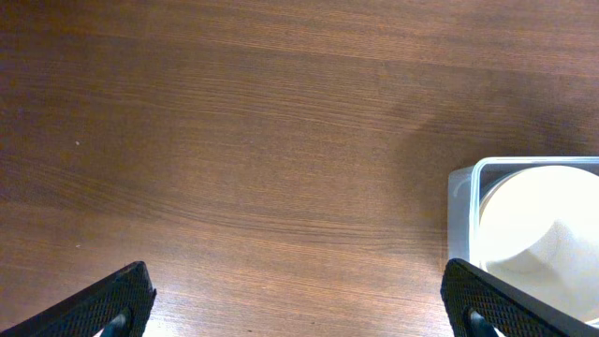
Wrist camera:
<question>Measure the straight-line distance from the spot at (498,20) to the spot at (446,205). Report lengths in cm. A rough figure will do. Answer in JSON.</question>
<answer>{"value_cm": 28}</answer>
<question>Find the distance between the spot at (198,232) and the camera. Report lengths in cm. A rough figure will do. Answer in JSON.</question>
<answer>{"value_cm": 45}</answer>
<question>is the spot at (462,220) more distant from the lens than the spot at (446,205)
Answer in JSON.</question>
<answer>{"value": false}</answer>
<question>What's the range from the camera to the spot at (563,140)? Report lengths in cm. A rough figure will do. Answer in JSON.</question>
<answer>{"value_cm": 42}</answer>
